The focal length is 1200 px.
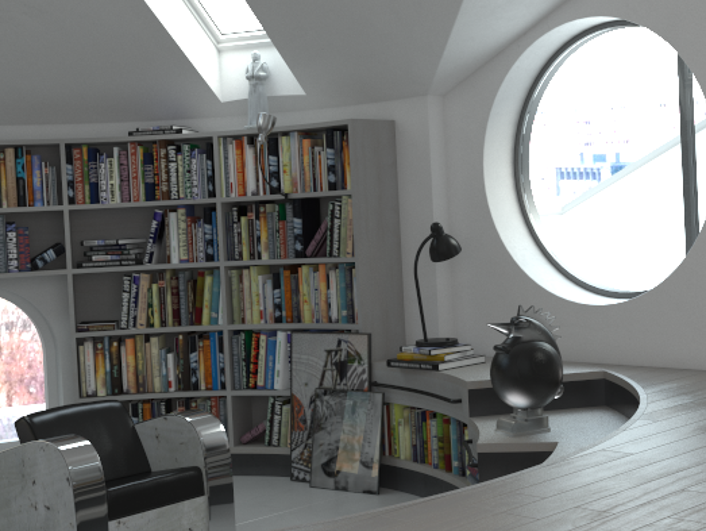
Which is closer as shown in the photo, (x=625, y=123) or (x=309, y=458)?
(x=309, y=458)

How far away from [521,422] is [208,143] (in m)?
2.95

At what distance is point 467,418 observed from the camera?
5736 mm

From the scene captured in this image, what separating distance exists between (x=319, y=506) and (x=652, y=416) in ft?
7.82

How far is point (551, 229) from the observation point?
26263 mm

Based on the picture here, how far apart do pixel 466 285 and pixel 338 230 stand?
793mm

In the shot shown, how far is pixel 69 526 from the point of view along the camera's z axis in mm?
4891

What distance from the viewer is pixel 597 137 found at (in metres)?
35.9

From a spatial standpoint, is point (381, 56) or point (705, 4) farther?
point (381, 56)

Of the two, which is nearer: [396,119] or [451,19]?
[451,19]

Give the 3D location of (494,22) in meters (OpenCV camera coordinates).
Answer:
(0.72, -1.24, 6.06)

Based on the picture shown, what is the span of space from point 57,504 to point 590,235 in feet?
72.4

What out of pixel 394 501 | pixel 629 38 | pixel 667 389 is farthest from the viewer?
pixel 629 38

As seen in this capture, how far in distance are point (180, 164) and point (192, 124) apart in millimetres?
401

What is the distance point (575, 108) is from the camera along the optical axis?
36.0 m

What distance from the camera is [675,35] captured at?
221 inches

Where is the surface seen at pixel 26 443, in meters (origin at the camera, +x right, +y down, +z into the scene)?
(-1.34, 0.73, 5.07)

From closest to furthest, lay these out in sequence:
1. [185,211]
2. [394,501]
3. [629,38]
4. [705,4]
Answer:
[705,4] → [394,501] → [185,211] → [629,38]

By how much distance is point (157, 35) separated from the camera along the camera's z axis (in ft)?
22.6

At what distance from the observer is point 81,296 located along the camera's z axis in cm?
754

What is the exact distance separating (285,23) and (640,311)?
2467mm

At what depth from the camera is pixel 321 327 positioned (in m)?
6.91

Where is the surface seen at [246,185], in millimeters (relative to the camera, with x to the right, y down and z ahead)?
(-629, -474, 7164)
